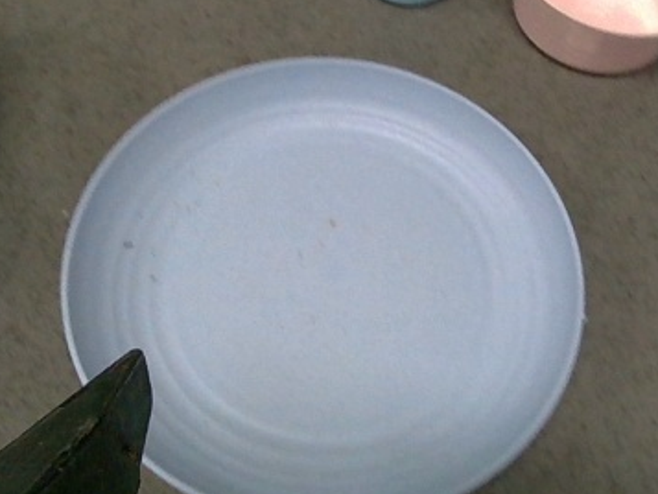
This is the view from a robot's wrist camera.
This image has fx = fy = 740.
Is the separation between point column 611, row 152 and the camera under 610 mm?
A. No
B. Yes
B
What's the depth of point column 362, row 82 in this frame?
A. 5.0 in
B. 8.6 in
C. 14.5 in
C
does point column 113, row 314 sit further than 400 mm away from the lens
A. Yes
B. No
B
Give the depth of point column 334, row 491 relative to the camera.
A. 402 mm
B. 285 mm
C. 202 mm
B
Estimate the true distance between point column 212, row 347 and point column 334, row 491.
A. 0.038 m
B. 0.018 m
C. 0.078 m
C
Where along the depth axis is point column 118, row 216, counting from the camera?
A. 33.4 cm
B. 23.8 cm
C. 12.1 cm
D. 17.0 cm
A
